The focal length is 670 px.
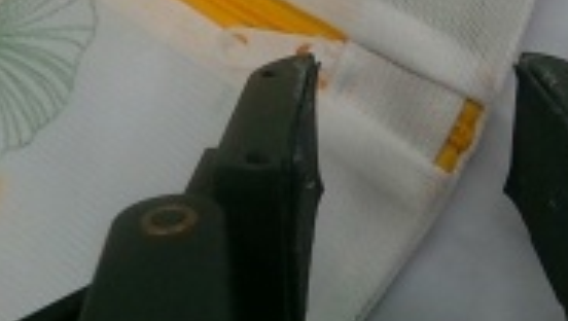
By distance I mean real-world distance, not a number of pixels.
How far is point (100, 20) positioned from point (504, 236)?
92 mm

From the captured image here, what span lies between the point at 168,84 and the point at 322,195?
4.7 cm

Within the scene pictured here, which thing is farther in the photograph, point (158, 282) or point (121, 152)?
point (121, 152)

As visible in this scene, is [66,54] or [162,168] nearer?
[162,168]

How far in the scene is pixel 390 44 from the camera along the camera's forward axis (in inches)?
4.19

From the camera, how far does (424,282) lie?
0.115 m

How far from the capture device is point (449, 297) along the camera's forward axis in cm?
11.3

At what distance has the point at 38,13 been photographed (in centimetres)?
14.8

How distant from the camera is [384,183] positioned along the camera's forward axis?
0.331 feet

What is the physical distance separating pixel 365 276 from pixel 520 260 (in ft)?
0.092

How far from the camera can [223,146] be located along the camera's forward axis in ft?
0.254

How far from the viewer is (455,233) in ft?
0.350

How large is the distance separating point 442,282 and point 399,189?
0.077 ft

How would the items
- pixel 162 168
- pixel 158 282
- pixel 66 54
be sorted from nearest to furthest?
1. pixel 158 282
2. pixel 162 168
3. pixel 66 54

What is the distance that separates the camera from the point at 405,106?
102 millimetres

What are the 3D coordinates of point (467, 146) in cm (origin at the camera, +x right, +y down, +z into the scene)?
(2.8, -0.2, 9.8)

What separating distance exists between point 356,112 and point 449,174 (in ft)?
0.057

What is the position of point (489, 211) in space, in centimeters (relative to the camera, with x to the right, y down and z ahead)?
(3.3, 0.8, 10.6)

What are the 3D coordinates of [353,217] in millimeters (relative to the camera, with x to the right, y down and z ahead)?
(11, 9, 104)

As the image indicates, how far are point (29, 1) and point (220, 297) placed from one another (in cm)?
11.2

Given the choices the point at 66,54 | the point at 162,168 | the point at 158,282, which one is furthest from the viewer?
the point at 66,54

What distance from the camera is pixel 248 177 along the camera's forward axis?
7.2 centimetres

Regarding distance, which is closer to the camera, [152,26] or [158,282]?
[158,282]
